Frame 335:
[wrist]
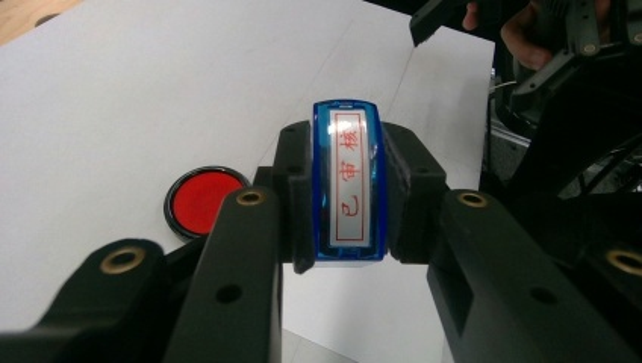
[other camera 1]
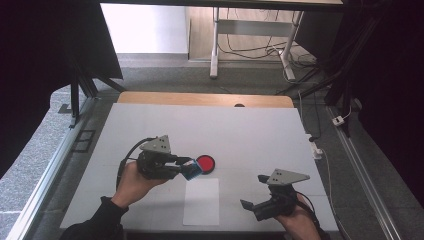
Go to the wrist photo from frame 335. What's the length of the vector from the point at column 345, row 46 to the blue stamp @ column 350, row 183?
approx. 37 cm
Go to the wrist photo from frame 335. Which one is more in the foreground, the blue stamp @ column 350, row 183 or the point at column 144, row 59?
the blue stamp @ column 350, row 183
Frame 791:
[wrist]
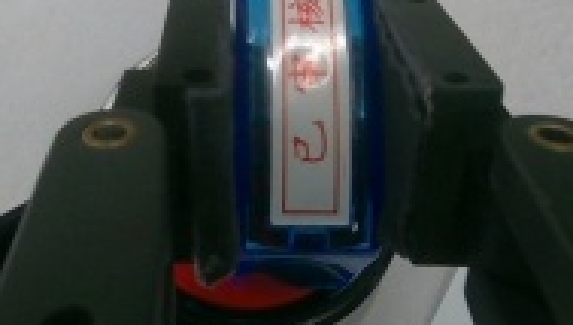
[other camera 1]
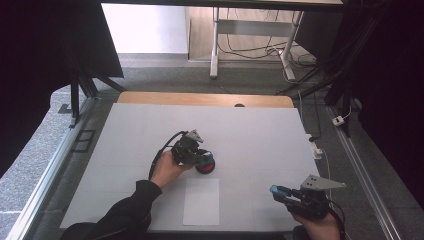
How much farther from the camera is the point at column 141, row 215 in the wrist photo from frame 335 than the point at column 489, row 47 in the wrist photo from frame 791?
8 cm
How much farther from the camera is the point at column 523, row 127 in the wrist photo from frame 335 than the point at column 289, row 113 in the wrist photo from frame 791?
68 cm
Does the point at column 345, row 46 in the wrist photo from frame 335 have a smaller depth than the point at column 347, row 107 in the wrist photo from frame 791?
no
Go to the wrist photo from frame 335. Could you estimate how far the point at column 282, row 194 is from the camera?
approx. 9 cm
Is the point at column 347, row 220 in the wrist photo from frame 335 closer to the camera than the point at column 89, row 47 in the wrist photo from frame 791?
yes
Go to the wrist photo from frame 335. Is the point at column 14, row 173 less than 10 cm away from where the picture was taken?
no
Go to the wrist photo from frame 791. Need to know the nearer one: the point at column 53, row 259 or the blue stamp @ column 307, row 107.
the point at column 53, row 259
